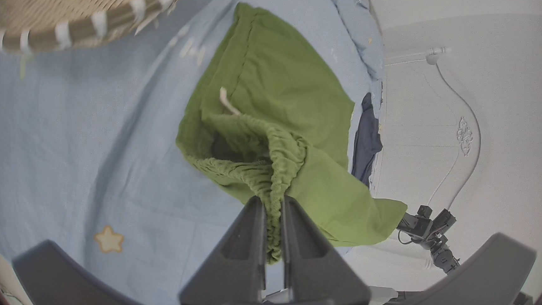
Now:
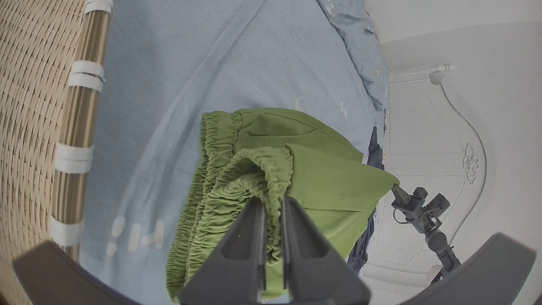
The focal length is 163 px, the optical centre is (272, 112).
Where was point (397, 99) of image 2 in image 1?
[393, 77]
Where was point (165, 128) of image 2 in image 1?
[218, 3]
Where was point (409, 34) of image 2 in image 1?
[409, 20]
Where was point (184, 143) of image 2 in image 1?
[226, 14]
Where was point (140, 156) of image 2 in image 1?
[204, 9]
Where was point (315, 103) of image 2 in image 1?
[307, 36]
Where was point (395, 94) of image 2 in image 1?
[392, 72]
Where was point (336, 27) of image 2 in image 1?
out of view
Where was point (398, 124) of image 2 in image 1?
[394, 99]
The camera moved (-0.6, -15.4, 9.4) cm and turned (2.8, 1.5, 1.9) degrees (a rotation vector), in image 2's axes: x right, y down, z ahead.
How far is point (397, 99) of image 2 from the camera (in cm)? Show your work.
Same point in image 1: (393, 77)
Lens distortion: too large to triangulate
Depth: about 100.2 cm
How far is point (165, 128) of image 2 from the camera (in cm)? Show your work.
Same point in image 1: (218, 3)
Lens distortion: too large to triangulate
Depth: about 10.8 cm
